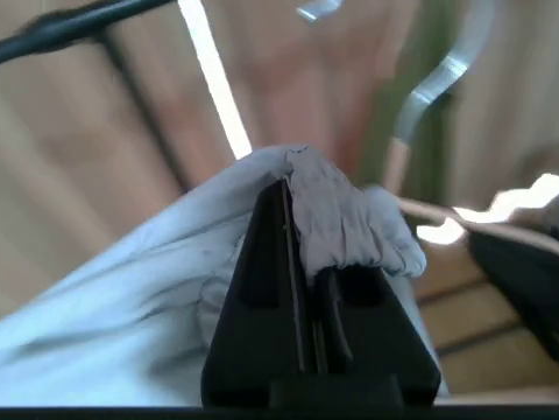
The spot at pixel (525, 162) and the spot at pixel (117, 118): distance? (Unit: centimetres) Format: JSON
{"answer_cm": 108.3}
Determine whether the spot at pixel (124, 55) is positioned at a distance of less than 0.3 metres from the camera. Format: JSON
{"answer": false}
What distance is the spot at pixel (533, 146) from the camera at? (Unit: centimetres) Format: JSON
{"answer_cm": 105.2}
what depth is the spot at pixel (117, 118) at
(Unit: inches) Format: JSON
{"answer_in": 27.0}
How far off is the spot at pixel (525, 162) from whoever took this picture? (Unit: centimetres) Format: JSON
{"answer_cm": 109.3}
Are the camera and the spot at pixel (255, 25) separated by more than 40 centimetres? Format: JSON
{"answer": true}
